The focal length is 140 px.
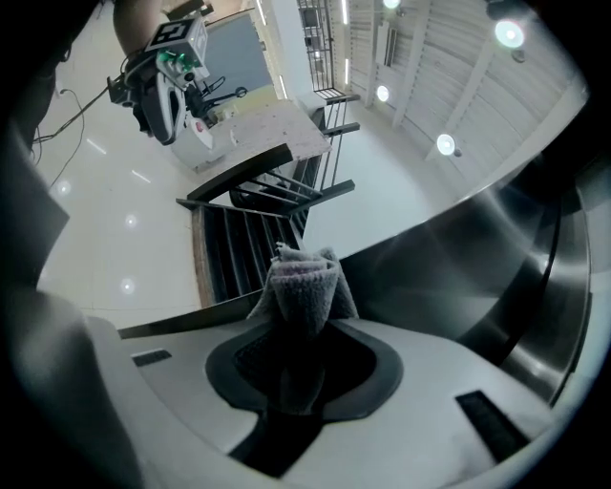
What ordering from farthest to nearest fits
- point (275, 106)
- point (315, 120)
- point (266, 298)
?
point (315, 120)
point (275, 106)
point (266, 298)

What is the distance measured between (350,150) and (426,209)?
2.67 m

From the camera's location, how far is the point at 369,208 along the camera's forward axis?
328.0 cm

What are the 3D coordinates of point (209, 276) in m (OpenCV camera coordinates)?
(-0.887, 0.350, 1.146)

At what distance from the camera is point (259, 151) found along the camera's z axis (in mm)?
1613

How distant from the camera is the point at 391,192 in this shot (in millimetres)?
3305

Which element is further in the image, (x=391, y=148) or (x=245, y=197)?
(x=391, y=148)

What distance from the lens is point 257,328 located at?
0.233 feet

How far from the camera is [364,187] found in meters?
3.43

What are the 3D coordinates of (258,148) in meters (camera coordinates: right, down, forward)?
(-0.622, -1.169, 1.632)

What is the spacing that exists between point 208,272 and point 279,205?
1510mm

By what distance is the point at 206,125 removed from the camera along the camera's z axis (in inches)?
83.84

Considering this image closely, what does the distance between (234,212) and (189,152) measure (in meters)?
0.97

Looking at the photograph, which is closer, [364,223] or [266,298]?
[266,298]

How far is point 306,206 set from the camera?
2.37 m

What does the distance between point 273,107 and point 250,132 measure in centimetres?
75.9

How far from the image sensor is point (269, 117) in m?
1.84

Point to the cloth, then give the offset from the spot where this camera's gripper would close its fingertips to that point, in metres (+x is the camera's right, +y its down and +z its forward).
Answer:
(304, 286), offset (0.006, -0.026, -0.027)
